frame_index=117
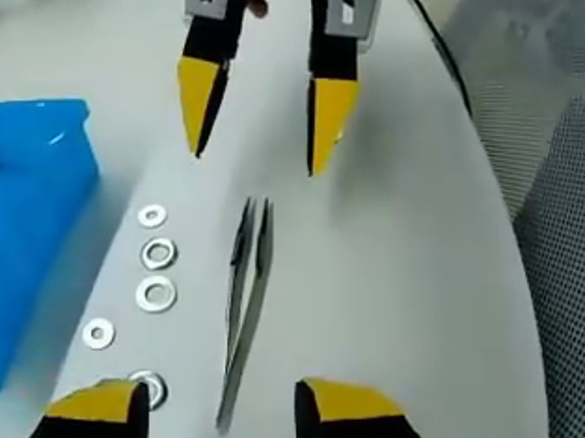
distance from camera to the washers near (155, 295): 18.1 cm
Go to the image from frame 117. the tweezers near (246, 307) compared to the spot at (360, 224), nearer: The tweezers near (246, 307)
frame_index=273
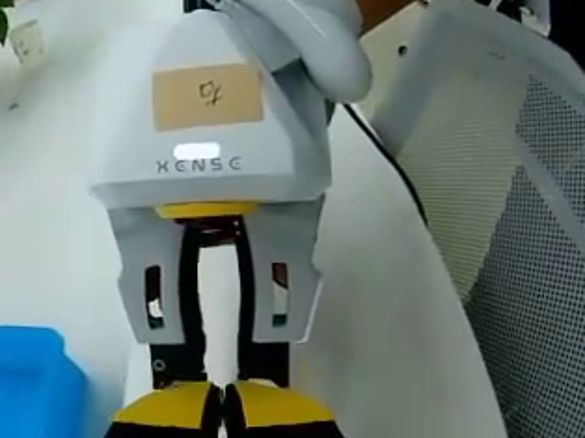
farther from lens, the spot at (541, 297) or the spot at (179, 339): The spot at (541, 297)
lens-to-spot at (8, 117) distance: 45.6 cm
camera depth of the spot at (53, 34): 72.5 cm
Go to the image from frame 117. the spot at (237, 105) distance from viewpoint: 28.0 cm
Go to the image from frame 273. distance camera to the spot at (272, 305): 15.8 cm
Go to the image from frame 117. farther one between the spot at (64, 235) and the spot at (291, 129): The spot at (291, 129)
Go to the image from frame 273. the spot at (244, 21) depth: 9.1 cm
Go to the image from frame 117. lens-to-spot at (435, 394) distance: 15.8 cm
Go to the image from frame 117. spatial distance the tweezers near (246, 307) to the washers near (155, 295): 4.5 cm
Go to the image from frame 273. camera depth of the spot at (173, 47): 8.6 cm
